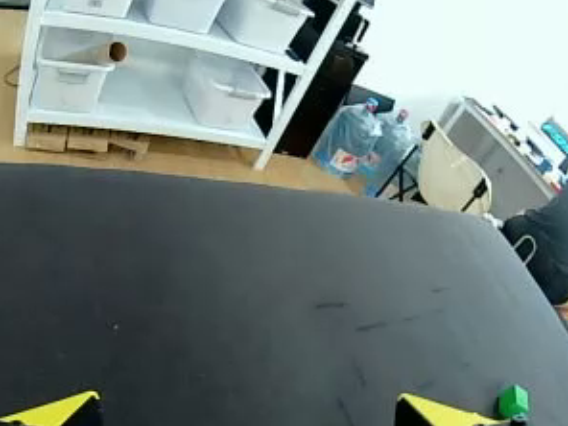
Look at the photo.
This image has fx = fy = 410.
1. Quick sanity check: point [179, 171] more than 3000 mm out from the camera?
No.
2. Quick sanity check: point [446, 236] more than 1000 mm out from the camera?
No.
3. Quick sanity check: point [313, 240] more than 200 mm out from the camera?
Yes.
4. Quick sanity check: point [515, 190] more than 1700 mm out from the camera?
Yes.
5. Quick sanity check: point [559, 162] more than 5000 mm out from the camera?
No.
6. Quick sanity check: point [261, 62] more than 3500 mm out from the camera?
No.
